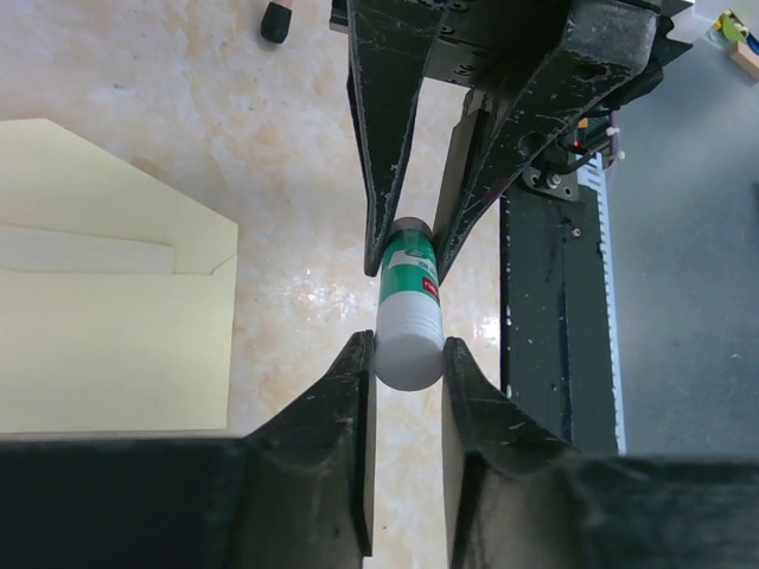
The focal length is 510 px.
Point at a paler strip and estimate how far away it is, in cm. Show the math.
Position in the image: (30, 243)
Opposite edges: (32, 270), (37, 229)
Apparent size = √((37 − 32)² + (270 − 229)²) = 41 px
Real size ≈ 2.3 cm
Depth = focal length × real size ÷ apparent size = 510 × 2.3 ÷ 41 = 28.6 cm
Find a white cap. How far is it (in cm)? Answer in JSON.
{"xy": [409, 355], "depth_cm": 13.5}
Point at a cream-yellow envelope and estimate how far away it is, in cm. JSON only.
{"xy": [52, 308], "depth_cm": 27.3}
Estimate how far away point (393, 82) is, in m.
0.13
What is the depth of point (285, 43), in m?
0.39
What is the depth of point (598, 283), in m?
0.48
